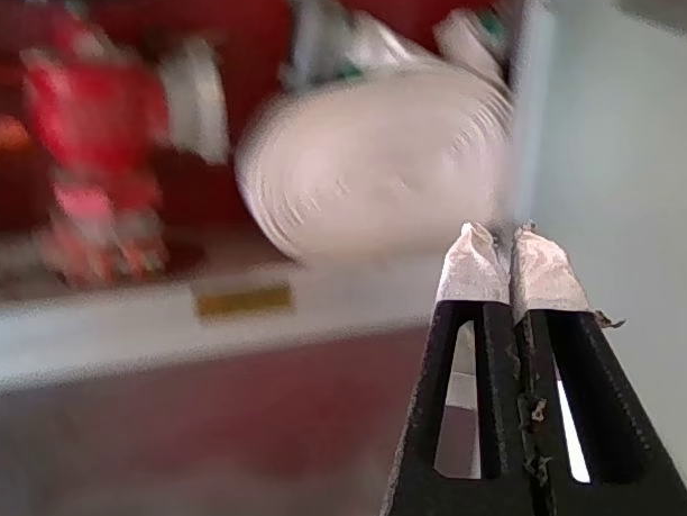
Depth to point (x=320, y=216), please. That's 72.4 cm.
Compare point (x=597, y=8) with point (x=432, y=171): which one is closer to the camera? I'd say point (x=597, y=8).
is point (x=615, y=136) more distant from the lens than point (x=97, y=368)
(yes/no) No
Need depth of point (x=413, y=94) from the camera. Point (x=413, y=94) sits about 69.4 cm away.
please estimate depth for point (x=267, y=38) About 75.7 cm from the camera.
